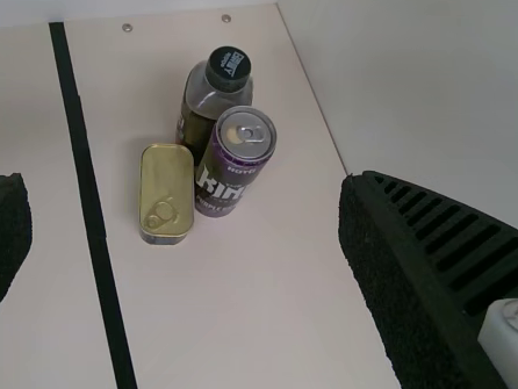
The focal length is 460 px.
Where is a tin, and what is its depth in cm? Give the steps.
Pixel: (166, 192)
Edge pixels: (139, 194), (194, 194)
Apparent size = 194 - 139 = 55 px
True size ≈ 5.6 cm
Distance = focal length × true size / apparent size = 460 × 5.6 / 55 = 46.8 cm
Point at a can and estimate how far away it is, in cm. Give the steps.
Pixel: (234, 163)
Edge pixels: (206, 149), (256, 176)
Apparent size = √((256 - 206)² + (176 - 149)²) = 57 px
True size ≈ 5.1 cm
Distance = focal length × true size / apparent size = 460 × 5.1 / 57 = 41.2 cm
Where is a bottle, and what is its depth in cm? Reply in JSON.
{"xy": [211, 99], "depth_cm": 42.7}
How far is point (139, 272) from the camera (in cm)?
47.7
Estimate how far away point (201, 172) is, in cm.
45.4
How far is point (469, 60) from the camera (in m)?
0.383
